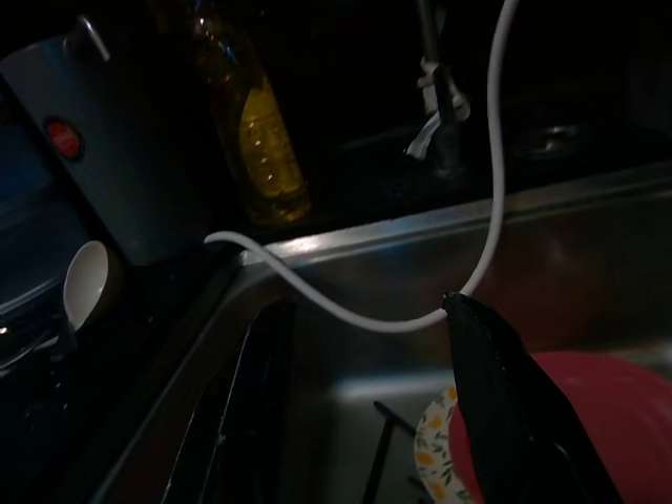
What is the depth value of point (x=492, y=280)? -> 43.7 cm.
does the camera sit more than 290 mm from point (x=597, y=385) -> Yes.
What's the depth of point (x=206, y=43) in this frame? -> 42.0 cm.
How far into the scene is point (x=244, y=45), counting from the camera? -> 42.4 cm.
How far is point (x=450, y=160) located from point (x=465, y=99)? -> 6.9 cm.
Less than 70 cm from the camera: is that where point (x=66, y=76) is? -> Yes.
